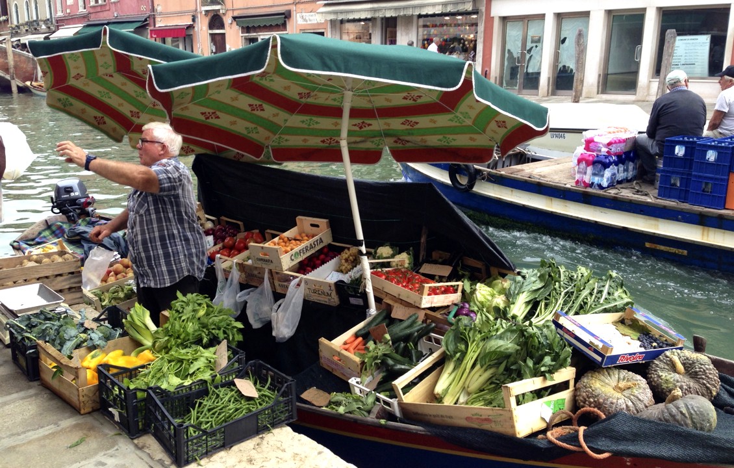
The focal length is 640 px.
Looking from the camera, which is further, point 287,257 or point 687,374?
point 287,257

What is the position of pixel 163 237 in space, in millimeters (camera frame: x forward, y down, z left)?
(3812, 21, 1223)

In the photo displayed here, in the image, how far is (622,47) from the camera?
1922 centimetres

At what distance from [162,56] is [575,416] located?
333cm

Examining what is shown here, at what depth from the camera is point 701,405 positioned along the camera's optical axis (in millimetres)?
3109

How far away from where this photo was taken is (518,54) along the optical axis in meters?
21.8

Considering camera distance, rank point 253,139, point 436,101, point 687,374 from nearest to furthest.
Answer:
point 687,374 → point 436,101 → point 253,139

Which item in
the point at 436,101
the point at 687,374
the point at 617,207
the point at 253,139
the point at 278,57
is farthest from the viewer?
the point at 617,207

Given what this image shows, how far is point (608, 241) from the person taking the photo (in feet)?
29.5

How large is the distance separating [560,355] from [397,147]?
2.31 metres

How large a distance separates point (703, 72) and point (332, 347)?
17.2 meters

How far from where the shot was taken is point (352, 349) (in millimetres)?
3994

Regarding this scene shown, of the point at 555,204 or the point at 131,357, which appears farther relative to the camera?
the point at 555,204

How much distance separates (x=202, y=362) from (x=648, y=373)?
2.39 m

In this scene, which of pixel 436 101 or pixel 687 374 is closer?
pixel 687 374

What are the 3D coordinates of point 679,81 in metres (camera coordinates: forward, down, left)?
(8.49, -2.04, -4.18)

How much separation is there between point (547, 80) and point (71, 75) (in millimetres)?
18402

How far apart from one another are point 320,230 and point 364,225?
1.24 feet

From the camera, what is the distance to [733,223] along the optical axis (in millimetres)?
7531

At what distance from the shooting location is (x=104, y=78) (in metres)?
4.79

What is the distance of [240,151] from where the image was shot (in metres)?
4.87

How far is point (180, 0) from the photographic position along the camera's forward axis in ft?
121

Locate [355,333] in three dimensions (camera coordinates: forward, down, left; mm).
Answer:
(4137, 650, 74)
